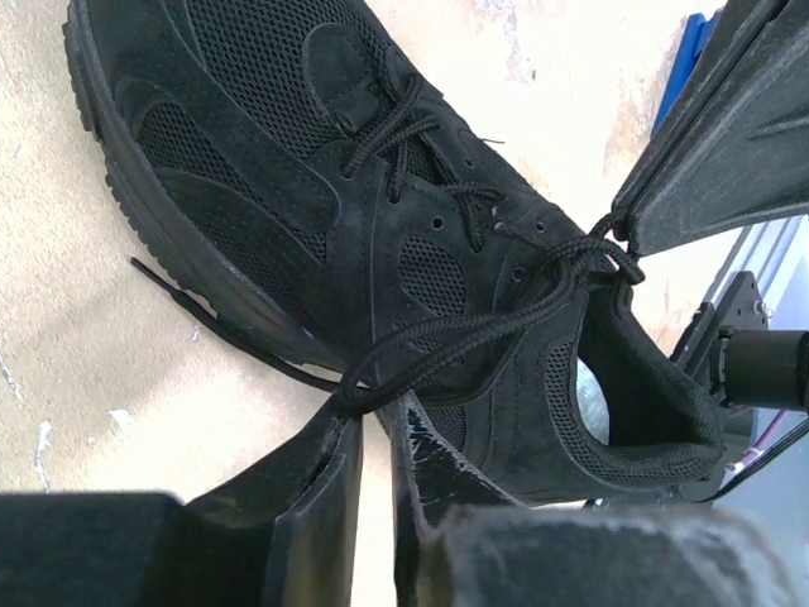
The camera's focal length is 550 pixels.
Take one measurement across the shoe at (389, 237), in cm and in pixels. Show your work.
True span ≈ 11.1 cm
Endpoints: (280, 369), (474, 135)
Span in the image = √((474 − 280)² + (369 − 135)²) = 304 px
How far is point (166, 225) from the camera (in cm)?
16.5
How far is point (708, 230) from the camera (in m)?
0.141
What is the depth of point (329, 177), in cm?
15.4
